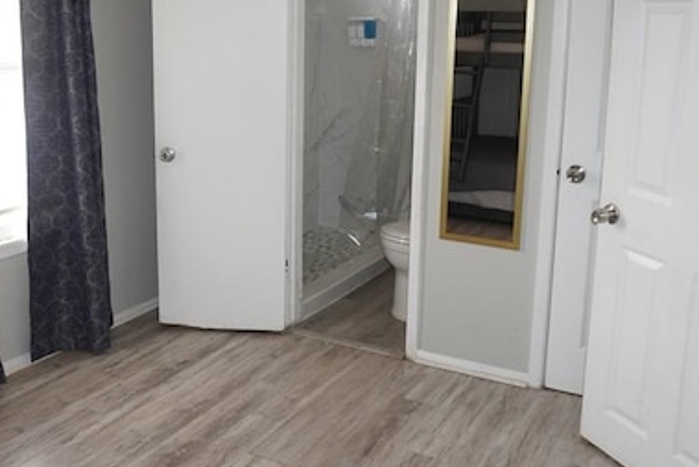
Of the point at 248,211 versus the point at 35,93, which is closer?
the point at 35,93

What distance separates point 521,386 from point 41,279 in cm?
213

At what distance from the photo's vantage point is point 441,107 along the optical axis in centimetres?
318

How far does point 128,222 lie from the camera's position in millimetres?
3752

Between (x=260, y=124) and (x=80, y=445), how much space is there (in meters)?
1.59

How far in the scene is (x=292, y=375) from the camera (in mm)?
3306

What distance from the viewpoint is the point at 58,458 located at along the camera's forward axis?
260 cm

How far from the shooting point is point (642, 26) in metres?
2.40

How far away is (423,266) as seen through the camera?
134 inches

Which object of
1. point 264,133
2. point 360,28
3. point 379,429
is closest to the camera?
point 379,429

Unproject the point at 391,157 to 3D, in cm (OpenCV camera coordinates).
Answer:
(25, -46, 453)

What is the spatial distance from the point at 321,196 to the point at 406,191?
0.57 meters

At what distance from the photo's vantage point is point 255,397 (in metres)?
3.10

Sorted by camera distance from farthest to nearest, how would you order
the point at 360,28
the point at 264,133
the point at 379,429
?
1. the point at 360,28
2. the point at 264,133
3. the point at 379,429

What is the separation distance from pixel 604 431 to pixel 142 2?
279 centimetres

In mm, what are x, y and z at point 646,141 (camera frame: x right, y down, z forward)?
(945, -298, 2434)

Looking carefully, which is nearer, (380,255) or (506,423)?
(506,423)

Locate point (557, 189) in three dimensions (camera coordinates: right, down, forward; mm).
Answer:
(836, -182, 3062)

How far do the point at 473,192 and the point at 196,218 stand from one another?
133cm

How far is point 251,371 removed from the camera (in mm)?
3324

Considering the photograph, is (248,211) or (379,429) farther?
(248,211)

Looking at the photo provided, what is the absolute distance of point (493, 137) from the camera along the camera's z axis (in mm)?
3156

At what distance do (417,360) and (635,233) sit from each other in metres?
1.28
